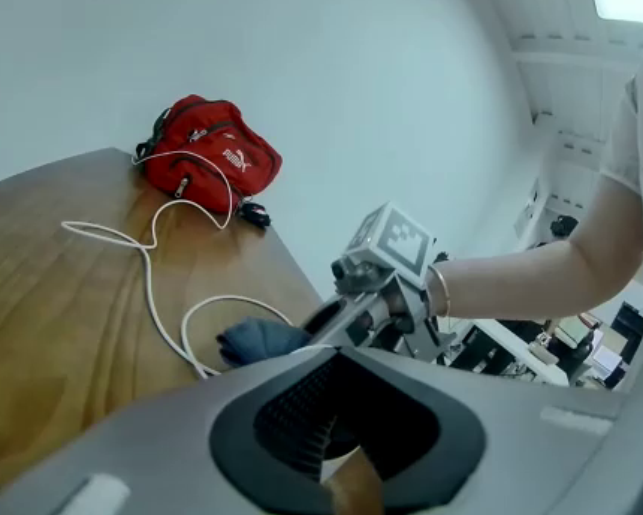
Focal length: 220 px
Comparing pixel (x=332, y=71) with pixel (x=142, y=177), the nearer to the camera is pixel (x=142, y=177).
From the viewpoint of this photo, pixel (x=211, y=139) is 0.513 meters away.
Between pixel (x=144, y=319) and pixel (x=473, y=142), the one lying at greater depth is pixel (x=473, y=142).
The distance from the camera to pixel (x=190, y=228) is 0.420 meters.
